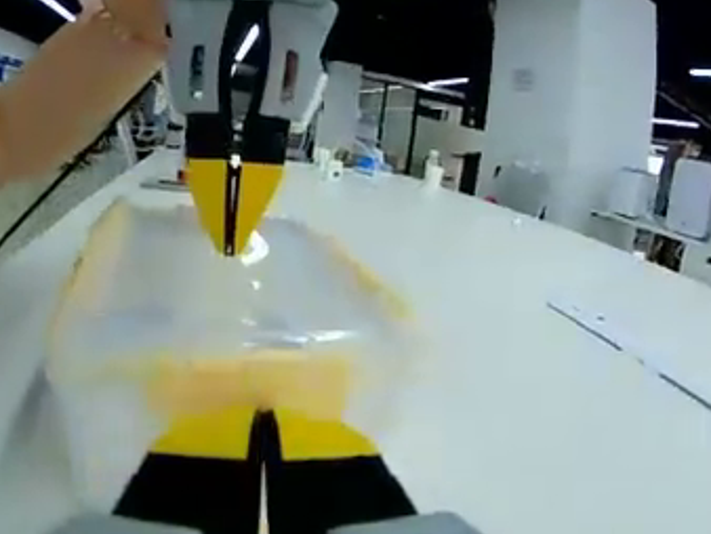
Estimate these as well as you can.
How much distance separates the camera from the spot at pixel column 350, row 171?
=> 176.8 centimeters.
Roughly how far is the spot at pixel column 43, row 57 from the spot at pixel column 529, row 135 in the actual scene?
=> Somewhere around 341.4 centimeters.
How far is the spot at pixel column 146, row 7 to the spot at pixel column 80, row 463?
=> Just about 25.8 centimeters.
Could you estimate how far the spot at pixel column 177, row 47 is from the camera?
=> The depth is 17.9 centimeters.
What's the distance to the spot at pixel column 400, row 108 from the camera position?
=> I'd say 540.1 centimeters.
